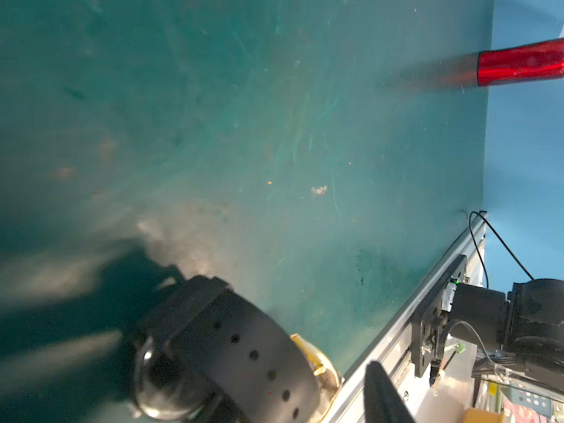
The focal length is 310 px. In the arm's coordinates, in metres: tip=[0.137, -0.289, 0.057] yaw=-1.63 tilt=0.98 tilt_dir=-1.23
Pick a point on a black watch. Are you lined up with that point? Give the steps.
Black watch: at (245, 352)
Where the gripper would land if lowered straight down: (311, 357)
Offset right in the image ~ -0.019 m
Offset up in the image ~ 0.009 m
Image right, in the arm's axes = (cos(yaw), sin(yaw)) = (cos(-1.63), sin(-1.63)) = (-0.059, -0.998)
Image up, in the arm's axes = (-sin(yaw), cos(yaw)) = (0.998, -0.059)
Move = offset right * image right + offset up * image up = -0.019 * (-0.059, -0.998) + 0.009 * (0.998, -0.059) = (0.010, 0.018) m
Target = tip + move = (0.137, -0.289) + (0.010, 0.018) = (0.147, -0.271) m
Distance to move = sqrt(0.010**2 + 0.018**2) = 0.021 m
Lined up (within 0.02 m)? 0.021 >= 0.02, so no
